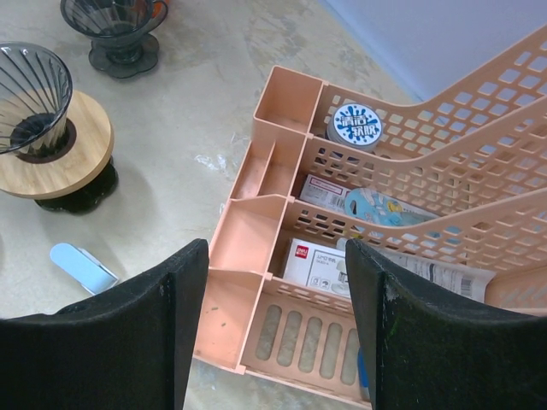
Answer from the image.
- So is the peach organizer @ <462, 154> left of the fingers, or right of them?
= right
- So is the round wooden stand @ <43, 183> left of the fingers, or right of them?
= left
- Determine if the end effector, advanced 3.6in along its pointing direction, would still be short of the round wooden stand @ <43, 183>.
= Yes.
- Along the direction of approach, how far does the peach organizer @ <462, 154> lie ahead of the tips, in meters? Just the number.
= 0.168
